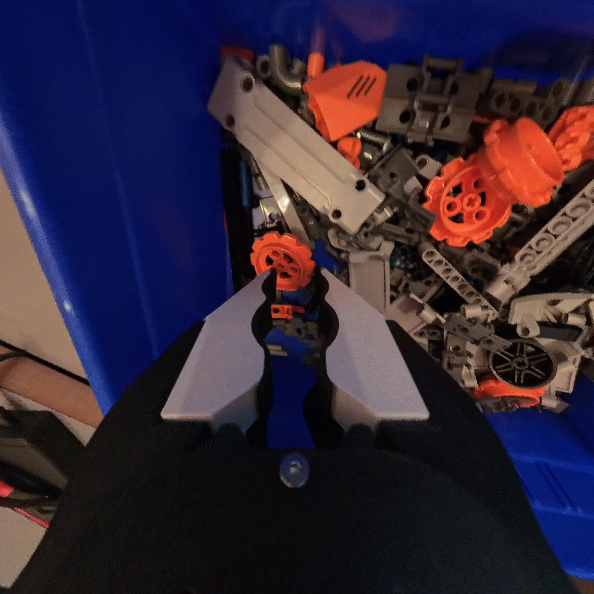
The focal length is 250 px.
<question>I want to know how far the spot at (42, 403) is from the spot at (134, 195). Answer in cm. No need to be exact.</question>
<answer>26cm</answer>
<question>If you measured from the camera, how much farther would the spot at (322, 142) be than the spot at (122, 20) in cm? No need to be exact.</question>
<answer>4cm</answer>
<question>Looking at this photo, what's the depth of the spot at (274, 3) in cm? No need to be exact.</question>
<answer>8cm</answer>
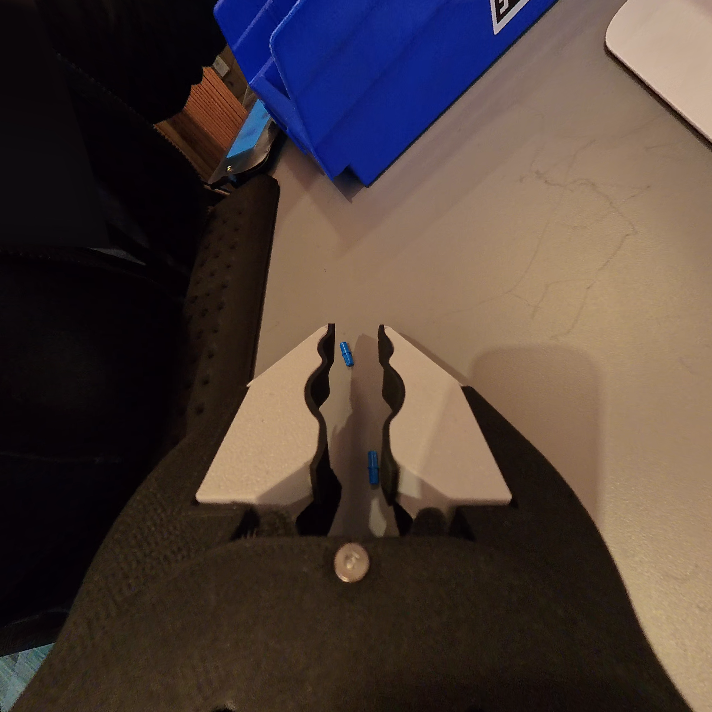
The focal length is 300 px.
<question>I want to know how far the spot at (700, 3) is from the spot at (176, 276). Answer in cm. No need to be exact.</question>
<answer>39cm</answer>
<question>If you measured from the camera, how much farther would the spot at (101, 30) be than the spot at (700, 3) in cm? No need to be exact.</question>
<answer>12cm</answer>
<question>Looking at this photo, what's the depth of the spot at (305, 122) in cm? No need to be exact.</question>
<answer>18cm</answer>
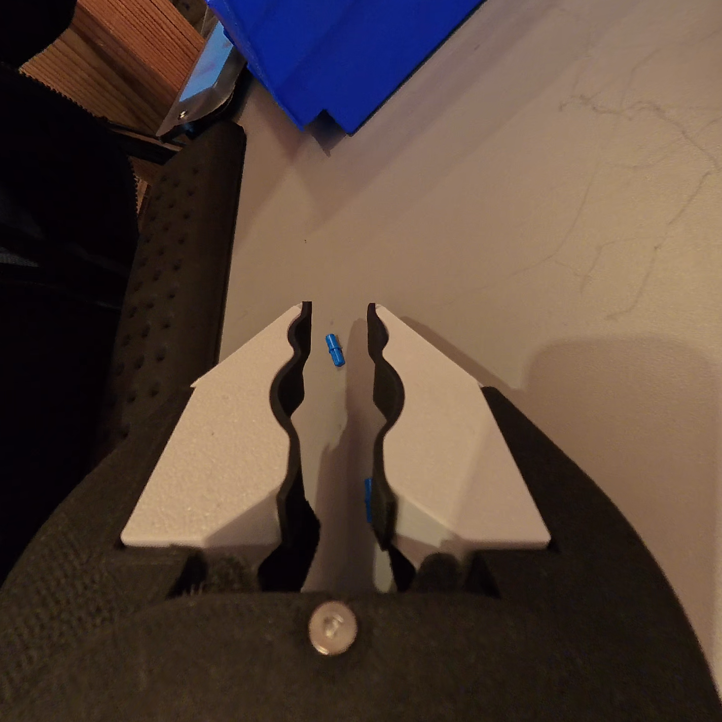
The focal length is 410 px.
<question>I want to know how far the spot at (590, 84) is from the spot at (224, 208). Answer in cm. No need to be exact.</question>
<answer>22cm</answer>
<question>If you measured from the camera, how much farther would the spot at (311, 433) be than the spot at (257, 472) in cm? No need to be exact.</question>
<answer>11cm</answer>
<question>Looking at this photo, what's the depth of the spot at (224, 208) in cm? No need to be exact.</question>
<answer>28cm</answer>
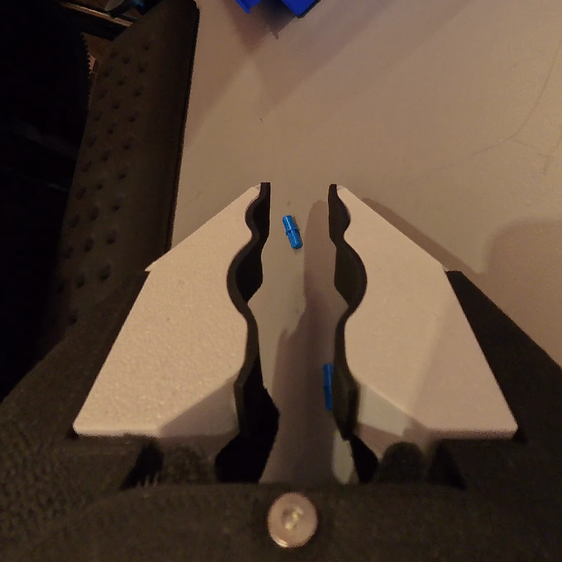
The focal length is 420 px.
<question>I want to know how far the spot at (107, 546) is from the spot at (44, 20). Answer in cm. No need to be exact.</question>
<answer>37cm</answer>
<question>Looking at this photo, what's the depth of the spot at (44, 20) in cm? No need to be exact.</question>
<answer>30cm</answer>
